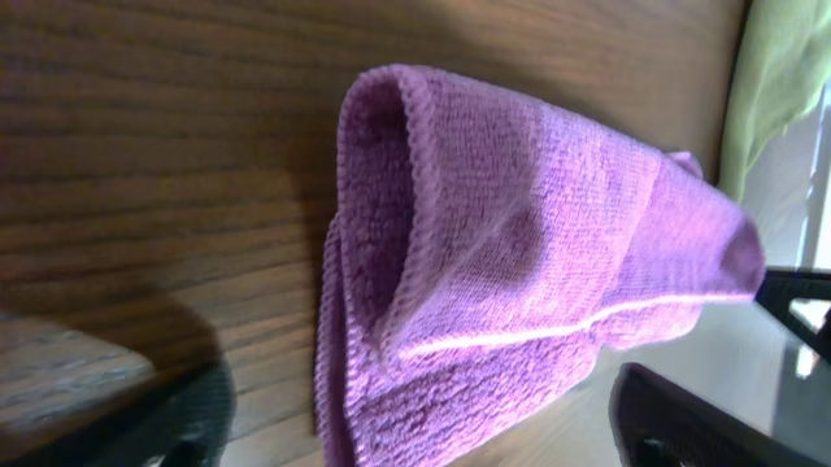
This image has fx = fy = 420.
The green cloth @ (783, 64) is positioned to the gripper's right.
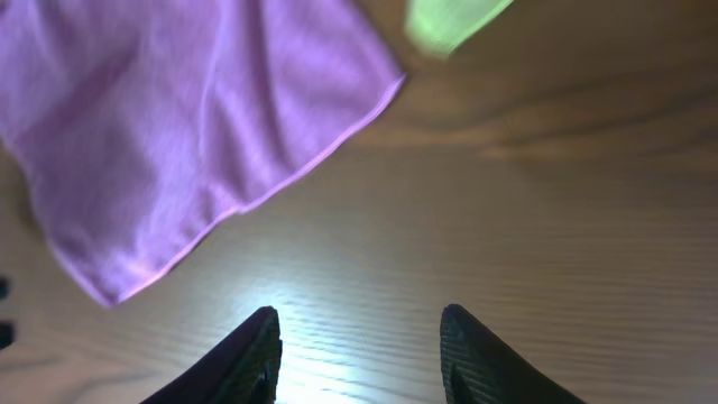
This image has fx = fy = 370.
The lime-green cloth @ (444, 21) is positioned to the gripper's right.
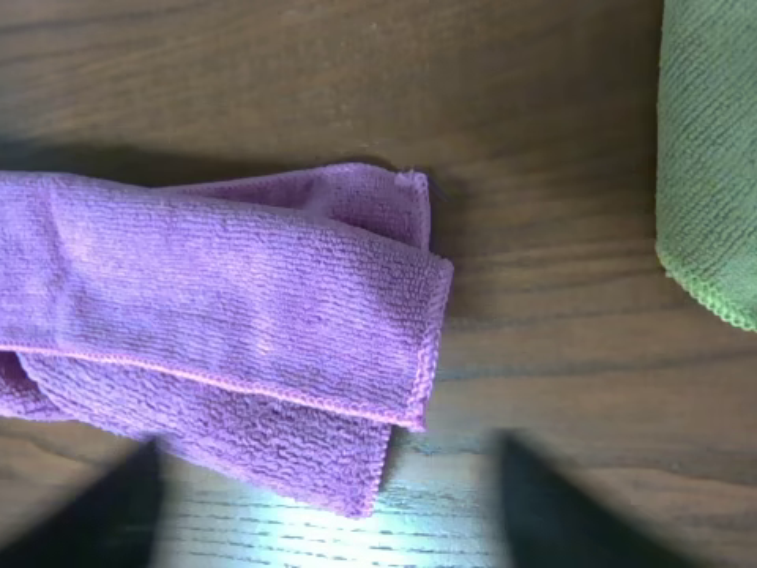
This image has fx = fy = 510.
The green cloth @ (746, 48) is positioned to the gripper's right.
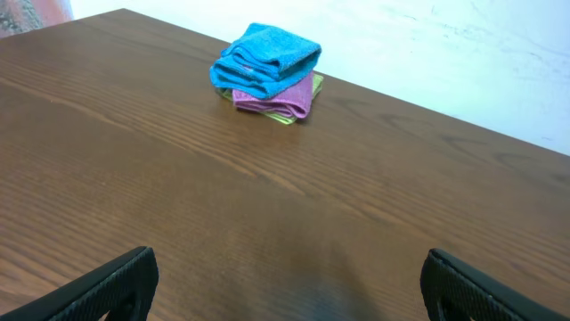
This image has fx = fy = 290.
The blue cloth @ (270, 58) is positioned to the gripper's left.
